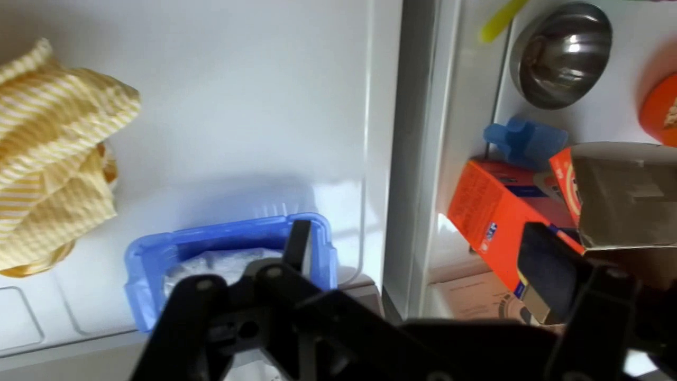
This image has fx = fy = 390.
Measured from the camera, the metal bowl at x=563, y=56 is 0.46 m away.
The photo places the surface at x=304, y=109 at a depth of 0.46 m.
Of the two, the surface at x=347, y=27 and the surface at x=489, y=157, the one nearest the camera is the surface at x=347, y=27.
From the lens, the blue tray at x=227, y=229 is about 0.49 m away.
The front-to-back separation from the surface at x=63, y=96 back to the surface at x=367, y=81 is 0.13 m.
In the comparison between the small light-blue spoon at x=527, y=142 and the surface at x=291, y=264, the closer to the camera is the surface at x=291, y=264.
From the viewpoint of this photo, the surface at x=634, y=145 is 0.42 m away.
